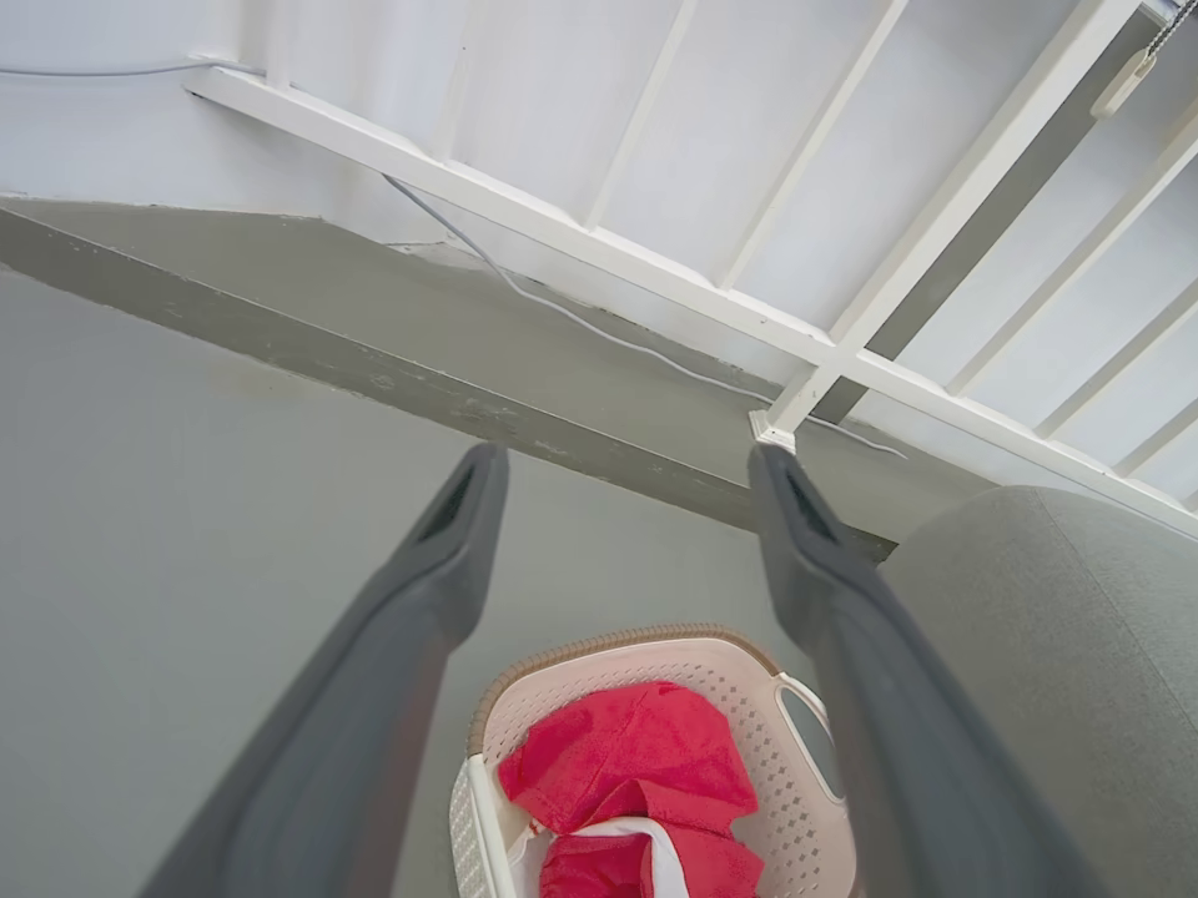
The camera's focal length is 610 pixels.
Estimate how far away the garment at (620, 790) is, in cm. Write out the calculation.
Actual size ≈ 20.4 cm
Edges: (504, 790), (753, 790)
Size in the image = 753 - 504 = 249 px
Depth = focal length × actual size / size in the image = 610 × 20.4 / 249 = 50.0 cm
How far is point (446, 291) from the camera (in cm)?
87.9
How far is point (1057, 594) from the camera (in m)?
0.532
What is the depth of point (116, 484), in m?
0.544
